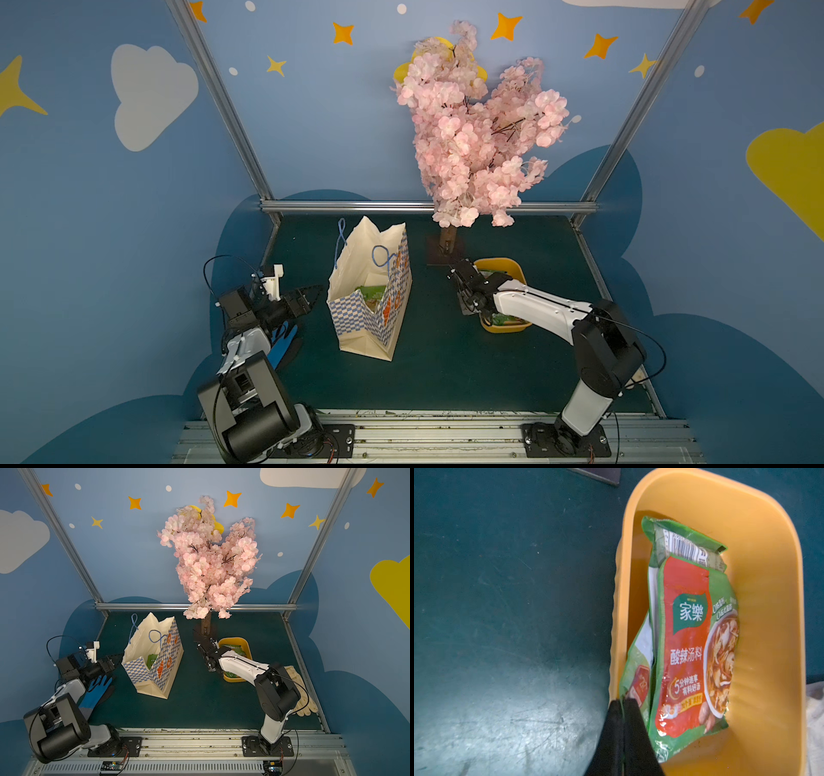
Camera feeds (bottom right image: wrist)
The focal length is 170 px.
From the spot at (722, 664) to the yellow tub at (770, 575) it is 0.094 m.
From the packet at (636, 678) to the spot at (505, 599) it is 0.121 m.
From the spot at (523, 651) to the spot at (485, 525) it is 0.100 m.
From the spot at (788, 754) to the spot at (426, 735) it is 0.286 m.
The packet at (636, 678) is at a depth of 0.101 m.
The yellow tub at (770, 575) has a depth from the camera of 0.169 m.
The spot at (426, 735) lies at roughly 0.125 m from the camera.
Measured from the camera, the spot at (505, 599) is 0.140 m away.
